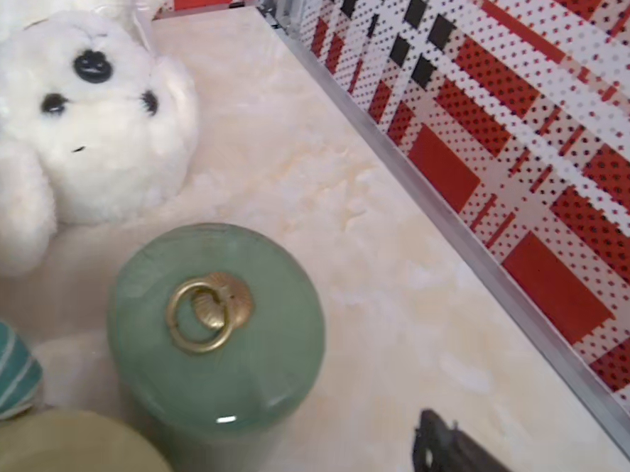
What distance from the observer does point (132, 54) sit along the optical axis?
0.824ft

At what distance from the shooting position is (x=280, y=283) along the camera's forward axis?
19.0 cm

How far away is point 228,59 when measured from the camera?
1.391 feet

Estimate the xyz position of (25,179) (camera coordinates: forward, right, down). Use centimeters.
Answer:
(20.9, -14.3, -2.6)

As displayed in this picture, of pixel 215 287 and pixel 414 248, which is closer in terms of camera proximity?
pixel 215 287

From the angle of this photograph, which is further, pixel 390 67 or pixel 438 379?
pixel 390 67

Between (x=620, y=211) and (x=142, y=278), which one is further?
(x=620, y=211)

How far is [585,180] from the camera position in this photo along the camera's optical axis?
34.9 cm

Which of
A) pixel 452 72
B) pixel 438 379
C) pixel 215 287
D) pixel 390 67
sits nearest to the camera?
pixel 215 287

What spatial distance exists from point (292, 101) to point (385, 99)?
4.03 inches

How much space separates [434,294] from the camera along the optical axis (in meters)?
0.323

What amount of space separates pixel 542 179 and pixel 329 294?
17.4 cm

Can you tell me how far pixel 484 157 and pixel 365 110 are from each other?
0.131m

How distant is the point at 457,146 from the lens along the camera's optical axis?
1.380 feet

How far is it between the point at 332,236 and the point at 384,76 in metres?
0.196

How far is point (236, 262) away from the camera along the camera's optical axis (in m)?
0.188

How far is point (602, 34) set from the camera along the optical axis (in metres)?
0.318

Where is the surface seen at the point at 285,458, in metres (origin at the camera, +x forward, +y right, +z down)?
(0.237, -0.017, 0.099)

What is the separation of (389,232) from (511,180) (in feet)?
0.352

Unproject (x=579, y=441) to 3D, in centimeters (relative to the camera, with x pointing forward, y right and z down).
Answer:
(29.1, 12.7, 9.6)

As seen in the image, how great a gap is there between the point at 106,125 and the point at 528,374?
0.870 ft

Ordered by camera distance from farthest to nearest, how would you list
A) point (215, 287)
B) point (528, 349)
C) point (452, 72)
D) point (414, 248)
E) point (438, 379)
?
1. point (452, 72)
2. point (414, 248)
3. point (528, 349)
4. point (438, 379)
5. point (215, 287)

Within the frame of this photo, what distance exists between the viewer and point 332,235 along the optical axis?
32.9cm
